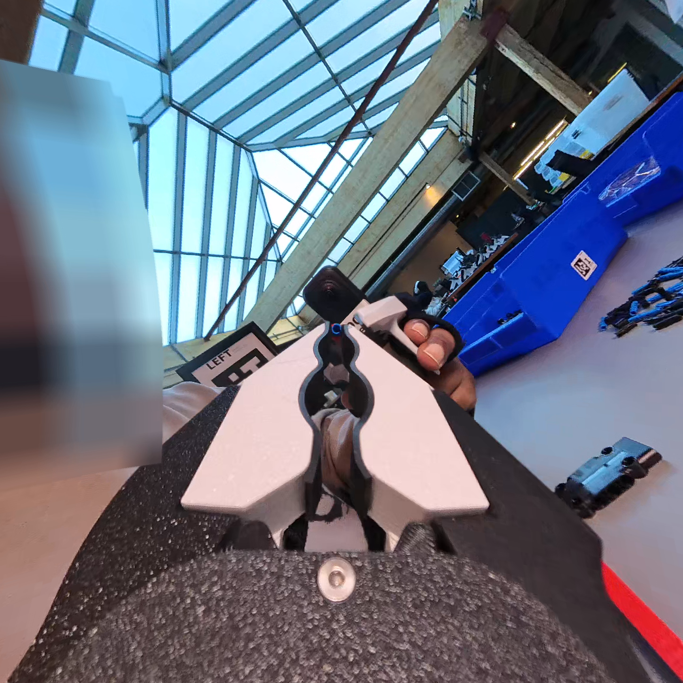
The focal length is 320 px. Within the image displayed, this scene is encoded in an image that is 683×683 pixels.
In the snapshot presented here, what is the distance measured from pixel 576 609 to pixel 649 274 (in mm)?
416

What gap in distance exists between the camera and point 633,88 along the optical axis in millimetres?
3319

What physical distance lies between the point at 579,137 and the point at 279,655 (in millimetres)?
5084

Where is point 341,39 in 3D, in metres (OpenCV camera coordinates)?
(-0.009, -4.604, 5.162)

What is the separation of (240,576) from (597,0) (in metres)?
8.412

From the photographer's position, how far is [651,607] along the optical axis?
0.111 m

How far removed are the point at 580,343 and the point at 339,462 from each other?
300 mm

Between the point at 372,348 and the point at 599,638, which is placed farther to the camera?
the point at 372,348

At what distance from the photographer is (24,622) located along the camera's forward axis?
0.155m

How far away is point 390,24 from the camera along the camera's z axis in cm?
525.6

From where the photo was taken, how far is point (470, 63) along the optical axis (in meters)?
4.442

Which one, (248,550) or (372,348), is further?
(372,348)

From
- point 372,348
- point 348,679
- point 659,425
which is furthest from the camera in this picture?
point 659,425

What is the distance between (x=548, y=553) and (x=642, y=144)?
2.753 ft

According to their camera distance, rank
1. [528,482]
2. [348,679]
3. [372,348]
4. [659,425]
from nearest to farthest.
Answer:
[348,679]
[528,482]
[372,348]
[659,425]

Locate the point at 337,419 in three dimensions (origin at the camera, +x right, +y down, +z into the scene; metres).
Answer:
(-0.006, 0.113, 0.444)

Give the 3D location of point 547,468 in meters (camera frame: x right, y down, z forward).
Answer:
(0.139, 0.088, 0.212)

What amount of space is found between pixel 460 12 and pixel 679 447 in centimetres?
609.8

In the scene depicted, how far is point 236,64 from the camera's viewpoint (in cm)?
471.1

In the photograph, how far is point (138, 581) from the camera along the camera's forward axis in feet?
0.164

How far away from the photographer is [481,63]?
5.110 metres

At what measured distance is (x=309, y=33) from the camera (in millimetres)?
4874

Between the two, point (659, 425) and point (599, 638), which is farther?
point (659, 425)
